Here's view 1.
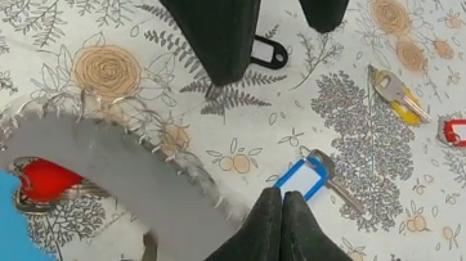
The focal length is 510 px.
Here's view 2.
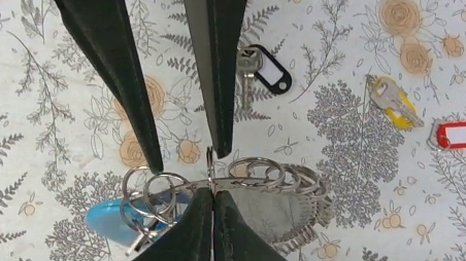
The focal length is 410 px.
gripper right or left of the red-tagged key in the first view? right
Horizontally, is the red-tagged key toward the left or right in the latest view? right
